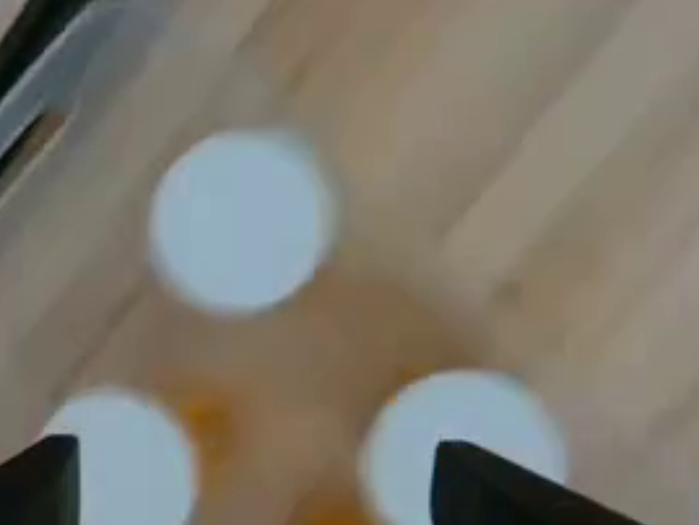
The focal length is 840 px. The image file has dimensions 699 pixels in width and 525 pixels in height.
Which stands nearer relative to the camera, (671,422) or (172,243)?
(172,243)

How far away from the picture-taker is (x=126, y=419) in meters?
0.206

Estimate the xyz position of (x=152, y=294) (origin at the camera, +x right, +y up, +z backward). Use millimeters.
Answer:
(-67, -11, -278)

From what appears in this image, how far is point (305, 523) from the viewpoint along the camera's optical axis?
273mm

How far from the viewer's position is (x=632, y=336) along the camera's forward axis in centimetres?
27.3

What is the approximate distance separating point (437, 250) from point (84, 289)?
0.118 meters

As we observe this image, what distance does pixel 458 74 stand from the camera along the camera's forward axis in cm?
27.8

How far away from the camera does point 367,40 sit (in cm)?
27.9

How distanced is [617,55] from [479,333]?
0.093 metres

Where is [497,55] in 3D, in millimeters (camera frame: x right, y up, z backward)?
(43, 63, -278)

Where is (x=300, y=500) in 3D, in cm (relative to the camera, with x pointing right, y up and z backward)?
(-1.7, -7.9, -27.4)

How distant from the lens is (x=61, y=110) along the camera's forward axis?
28.1cm

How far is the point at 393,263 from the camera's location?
0.276 metres

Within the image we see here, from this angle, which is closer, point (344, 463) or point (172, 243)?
point (172, 243)

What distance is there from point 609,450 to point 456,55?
0.131 meters

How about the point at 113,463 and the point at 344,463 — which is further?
the point at 344,463

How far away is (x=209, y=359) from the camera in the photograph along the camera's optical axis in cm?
27.7

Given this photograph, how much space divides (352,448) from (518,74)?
0.419 feet

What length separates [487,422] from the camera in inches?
8.07

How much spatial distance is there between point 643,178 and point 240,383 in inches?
5.46

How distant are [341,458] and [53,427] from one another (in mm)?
102
